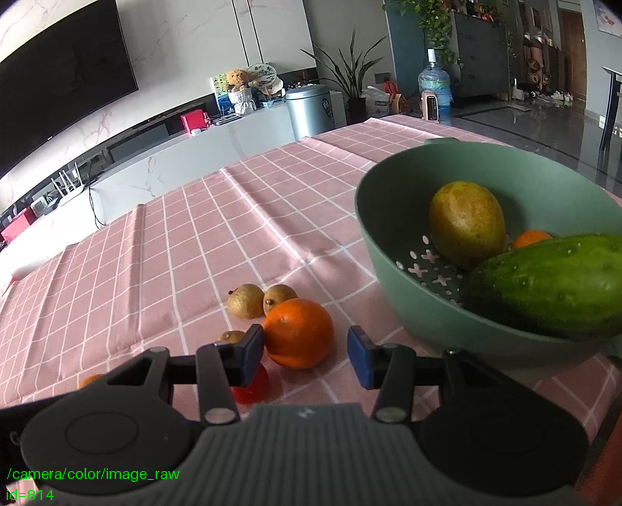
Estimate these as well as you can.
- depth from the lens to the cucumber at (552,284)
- 0.066m.
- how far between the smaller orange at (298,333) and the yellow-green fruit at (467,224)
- 0.128m.
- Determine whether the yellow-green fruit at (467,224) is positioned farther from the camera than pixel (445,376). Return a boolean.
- True
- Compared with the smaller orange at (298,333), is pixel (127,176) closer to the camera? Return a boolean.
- False
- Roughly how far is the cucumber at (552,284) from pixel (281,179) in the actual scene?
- 0.374m.
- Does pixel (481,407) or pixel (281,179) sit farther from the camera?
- Pixel (281,179).
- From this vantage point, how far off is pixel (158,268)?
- 0.289m.
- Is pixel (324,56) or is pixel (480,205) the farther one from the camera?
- Pixel (324,56).
